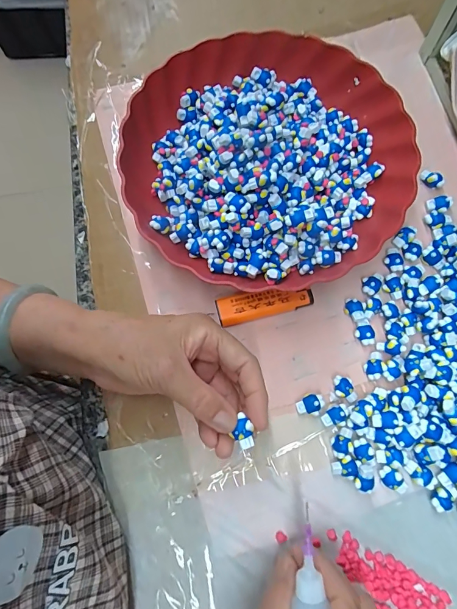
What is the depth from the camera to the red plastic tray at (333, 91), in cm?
32.3
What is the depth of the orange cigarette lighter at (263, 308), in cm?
30.4
